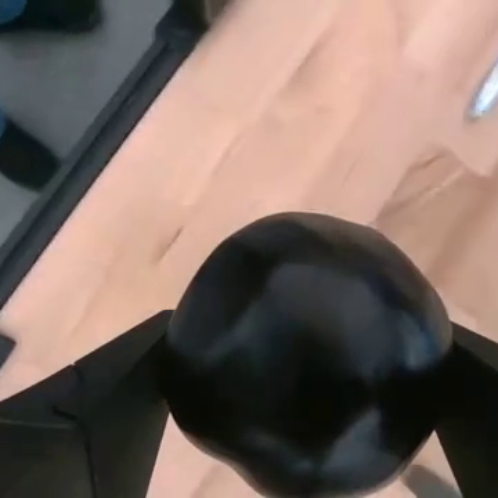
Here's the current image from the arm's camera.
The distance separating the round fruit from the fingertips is 1.4 inches.
